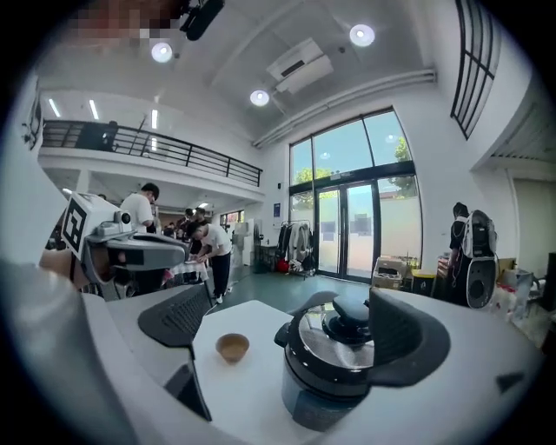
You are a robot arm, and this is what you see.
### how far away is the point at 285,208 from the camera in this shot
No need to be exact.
5.0 metres

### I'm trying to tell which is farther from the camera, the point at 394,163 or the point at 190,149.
the point at 190,149

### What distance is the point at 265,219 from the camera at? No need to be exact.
5.6 metres

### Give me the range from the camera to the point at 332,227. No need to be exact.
4.0 metres

